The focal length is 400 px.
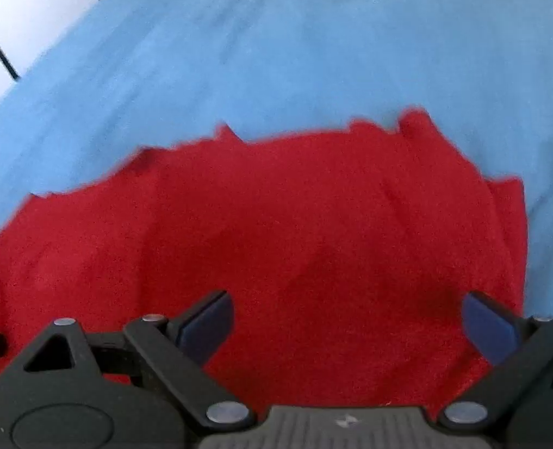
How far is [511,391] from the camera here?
0.058 meters

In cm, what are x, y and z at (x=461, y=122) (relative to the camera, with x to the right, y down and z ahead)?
(12.4, -7.0, 24.8)

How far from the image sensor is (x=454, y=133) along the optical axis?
0.244 m

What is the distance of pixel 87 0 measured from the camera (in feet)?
3.738

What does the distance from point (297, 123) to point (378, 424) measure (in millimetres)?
284

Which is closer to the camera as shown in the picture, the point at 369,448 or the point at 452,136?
the point at 369,448

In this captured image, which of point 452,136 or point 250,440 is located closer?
point 250,440

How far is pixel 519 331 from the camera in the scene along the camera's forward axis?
0.277 ft

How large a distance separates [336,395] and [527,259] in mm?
115

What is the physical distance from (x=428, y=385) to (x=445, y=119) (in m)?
0.191

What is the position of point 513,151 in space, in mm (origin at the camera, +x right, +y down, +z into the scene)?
(143, -45, 214)

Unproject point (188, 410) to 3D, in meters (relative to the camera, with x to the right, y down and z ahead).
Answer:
(-0.016, 0.032, 0.064)

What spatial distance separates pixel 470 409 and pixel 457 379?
0.291 ft

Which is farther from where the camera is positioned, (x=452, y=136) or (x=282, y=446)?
(x=452, y=136)

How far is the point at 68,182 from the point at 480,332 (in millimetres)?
436

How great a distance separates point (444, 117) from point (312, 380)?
7.93 inches

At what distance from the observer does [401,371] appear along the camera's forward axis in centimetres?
14.3

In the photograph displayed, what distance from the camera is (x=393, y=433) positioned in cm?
5.3

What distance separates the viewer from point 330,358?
0.510 ft

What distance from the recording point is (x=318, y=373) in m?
0.154

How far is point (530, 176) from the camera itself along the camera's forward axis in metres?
0.197
